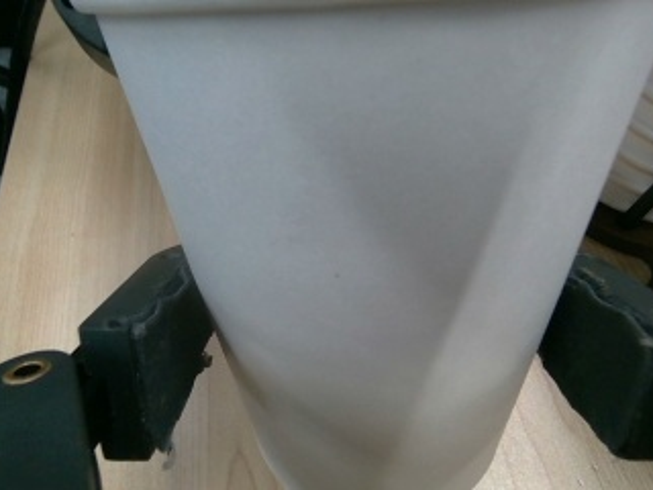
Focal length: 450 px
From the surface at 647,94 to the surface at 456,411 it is 5.8 inches.
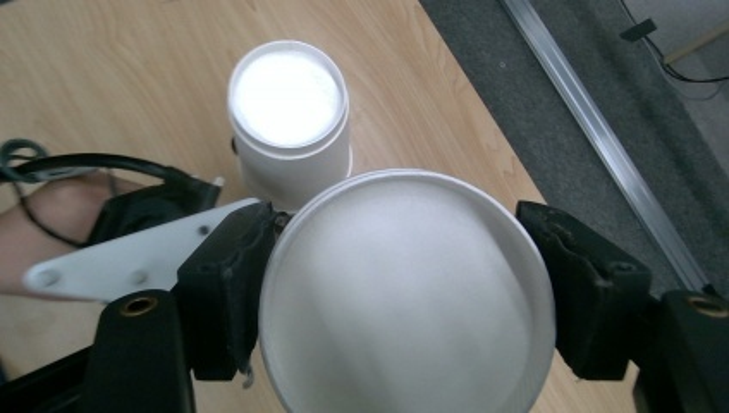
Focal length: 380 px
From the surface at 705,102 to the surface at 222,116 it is 65.1 inches.
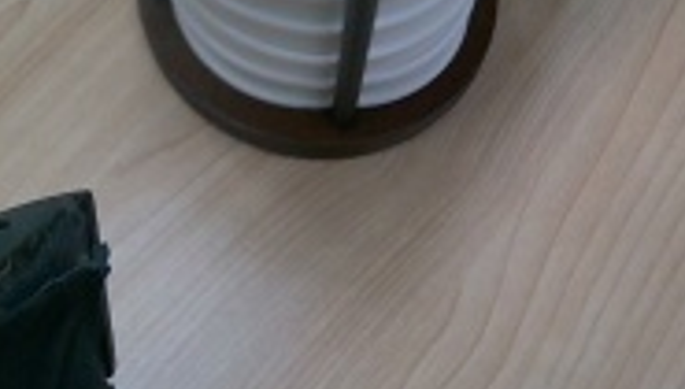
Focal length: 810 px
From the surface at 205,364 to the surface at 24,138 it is 3.2 inches.
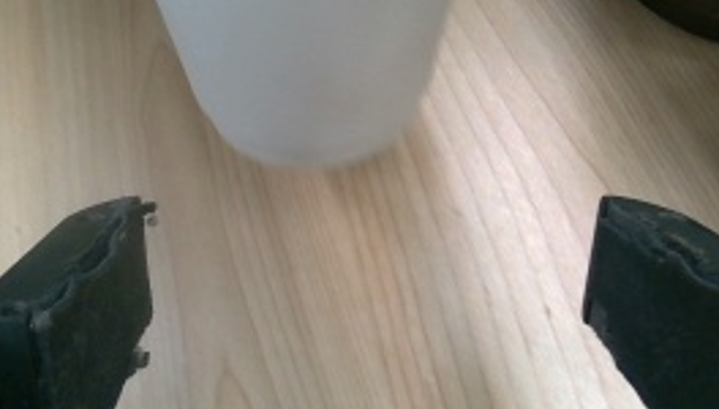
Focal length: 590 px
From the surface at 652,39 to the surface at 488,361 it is 4.7 inches.
